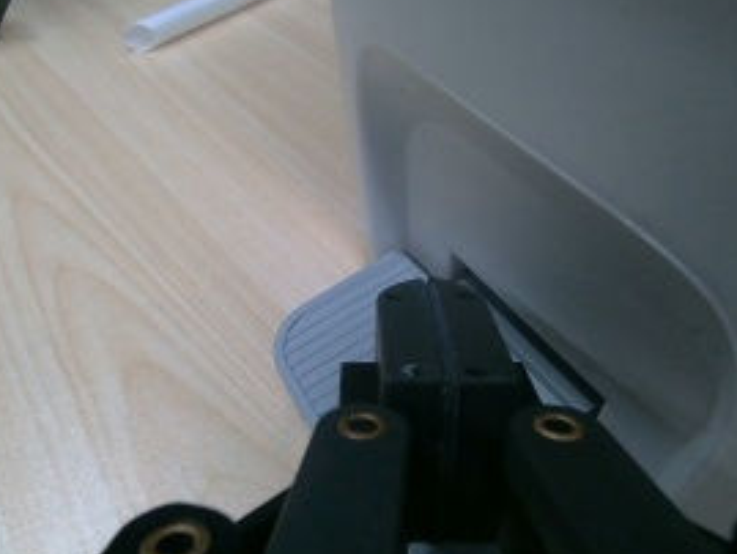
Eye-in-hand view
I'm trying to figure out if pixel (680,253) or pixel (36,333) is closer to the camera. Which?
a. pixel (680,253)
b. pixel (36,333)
a
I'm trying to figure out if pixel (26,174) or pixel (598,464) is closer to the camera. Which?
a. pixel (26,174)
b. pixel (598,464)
b
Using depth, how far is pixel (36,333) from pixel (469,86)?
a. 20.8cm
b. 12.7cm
b
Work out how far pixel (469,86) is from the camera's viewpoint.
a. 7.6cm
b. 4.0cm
a
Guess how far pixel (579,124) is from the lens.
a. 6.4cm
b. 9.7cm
a
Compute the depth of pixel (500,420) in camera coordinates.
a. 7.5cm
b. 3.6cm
a
